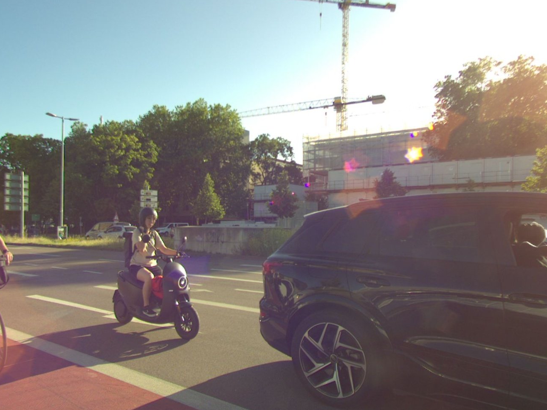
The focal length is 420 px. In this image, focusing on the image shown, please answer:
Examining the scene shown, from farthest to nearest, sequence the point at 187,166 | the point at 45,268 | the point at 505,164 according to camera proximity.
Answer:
the point at 187,166
the point at 505,164
the point at 45,268

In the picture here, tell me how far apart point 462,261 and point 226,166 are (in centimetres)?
7717

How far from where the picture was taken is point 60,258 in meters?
17.5

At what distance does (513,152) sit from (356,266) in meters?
54.1

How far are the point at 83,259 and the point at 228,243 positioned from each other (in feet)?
20.0

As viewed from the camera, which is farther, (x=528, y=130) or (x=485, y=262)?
(x=528, y=130)

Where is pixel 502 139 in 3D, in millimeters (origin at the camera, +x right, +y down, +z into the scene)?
(25831, -7226, 51910)

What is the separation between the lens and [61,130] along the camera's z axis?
91.4ft

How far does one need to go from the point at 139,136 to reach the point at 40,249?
47917mm

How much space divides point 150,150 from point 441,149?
43306 mm

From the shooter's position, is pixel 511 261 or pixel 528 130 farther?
pixel 528 130

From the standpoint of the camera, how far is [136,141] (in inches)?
2508

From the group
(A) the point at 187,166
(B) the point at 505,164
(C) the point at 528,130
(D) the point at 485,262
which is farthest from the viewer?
(A) the point at 187,166

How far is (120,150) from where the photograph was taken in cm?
6346

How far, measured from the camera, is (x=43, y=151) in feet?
235

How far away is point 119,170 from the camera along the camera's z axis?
59633mm

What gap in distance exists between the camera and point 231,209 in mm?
77274

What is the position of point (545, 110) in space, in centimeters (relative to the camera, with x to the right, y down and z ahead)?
(2901, -984, 4968)

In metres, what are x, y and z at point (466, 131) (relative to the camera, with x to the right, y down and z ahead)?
(22.97, -8.52, 54.21)

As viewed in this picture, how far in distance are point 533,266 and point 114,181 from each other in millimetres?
64867

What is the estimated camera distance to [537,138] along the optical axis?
5181 cm

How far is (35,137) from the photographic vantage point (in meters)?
72.7
